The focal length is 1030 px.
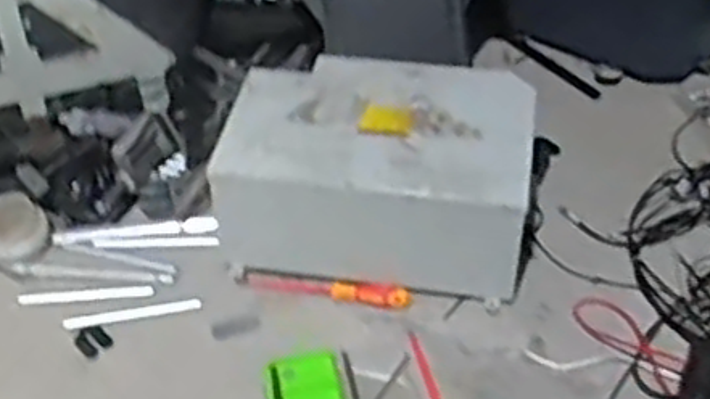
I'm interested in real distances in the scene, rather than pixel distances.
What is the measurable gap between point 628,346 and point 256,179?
0.556 metres

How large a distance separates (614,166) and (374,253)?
0.586 m

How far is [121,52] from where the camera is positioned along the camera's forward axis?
1.688 m

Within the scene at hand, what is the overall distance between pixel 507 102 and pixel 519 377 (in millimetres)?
404

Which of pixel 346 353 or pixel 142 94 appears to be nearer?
pixel 346 353

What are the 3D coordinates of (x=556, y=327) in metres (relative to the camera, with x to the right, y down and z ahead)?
(0.278, 0.178, 1.447)

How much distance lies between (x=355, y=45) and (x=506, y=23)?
1.172 feet

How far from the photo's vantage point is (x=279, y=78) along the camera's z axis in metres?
1.586

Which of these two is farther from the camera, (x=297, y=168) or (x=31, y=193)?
(x=31, y=193)

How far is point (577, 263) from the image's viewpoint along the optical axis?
1.541 metres

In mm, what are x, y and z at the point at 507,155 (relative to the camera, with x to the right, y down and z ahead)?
(215, -62, 1464)

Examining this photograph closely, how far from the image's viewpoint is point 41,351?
144.0 cm

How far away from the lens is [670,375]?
1.381 meters

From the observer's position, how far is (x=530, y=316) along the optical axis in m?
1.452

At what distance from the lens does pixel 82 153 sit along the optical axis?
1597mm

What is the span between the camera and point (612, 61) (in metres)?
1.889

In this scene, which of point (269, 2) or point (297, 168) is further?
point (269, 2)

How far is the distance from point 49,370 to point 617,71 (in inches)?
44.14

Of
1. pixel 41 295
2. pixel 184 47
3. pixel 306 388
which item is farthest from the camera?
pixel 184 47

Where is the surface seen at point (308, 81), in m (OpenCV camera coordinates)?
(-0.072, -0.183, 1.584)

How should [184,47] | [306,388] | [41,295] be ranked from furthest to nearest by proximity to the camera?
[184,47], [41,295], [306,388]

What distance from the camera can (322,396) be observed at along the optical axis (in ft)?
4.512

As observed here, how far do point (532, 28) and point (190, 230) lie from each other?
777mm
